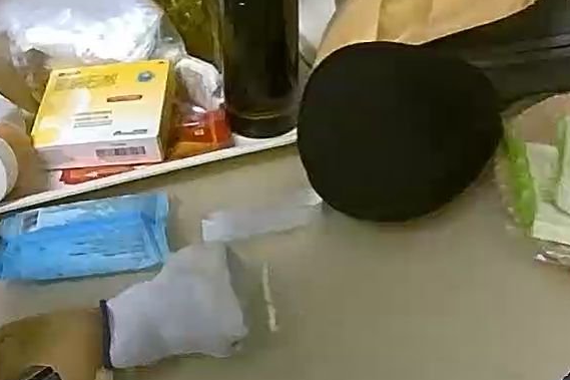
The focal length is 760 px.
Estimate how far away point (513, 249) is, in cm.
50.3
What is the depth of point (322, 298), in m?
0.473
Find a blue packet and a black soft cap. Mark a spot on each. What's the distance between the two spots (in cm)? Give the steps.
Blue packet: at (109, 237), depth ≈ 50.3 cm
Black soft cap: at (399, 127), depth ≈ 49.1 cm
Gap in the image plane ≈ 20.9 cm
Depth gap = 50.3 - 49.1 = 1.2 cm
Total distance = sqrt(gap in the image plane^2 + depth gap^2) = sqrt(20.9^2 + 1.2^2) = 20.9 cm
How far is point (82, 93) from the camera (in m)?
0.600
